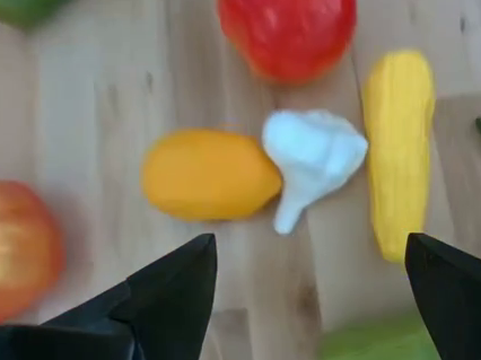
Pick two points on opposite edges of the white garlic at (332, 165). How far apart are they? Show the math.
Physical size ≈ 4.4 cm
Opposite edges: (281, 172), (362, 161)
Size in pixels = sqrt((362 - 281)^2 + (172 - 161)^2) = 82 px
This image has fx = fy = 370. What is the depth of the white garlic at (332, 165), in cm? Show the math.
Depth = focal length * physical size / size in pixels = 370 * 4.4 / 82 = 19.9 cm
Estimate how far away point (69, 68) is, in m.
0.254
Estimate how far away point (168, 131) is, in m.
0.242
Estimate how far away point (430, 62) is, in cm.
24.0
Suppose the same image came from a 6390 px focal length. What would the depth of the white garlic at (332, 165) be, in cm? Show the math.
Depth = focal length * physical size / size in pixels = 6390 * 4.4 / 82 = 342.9 cm
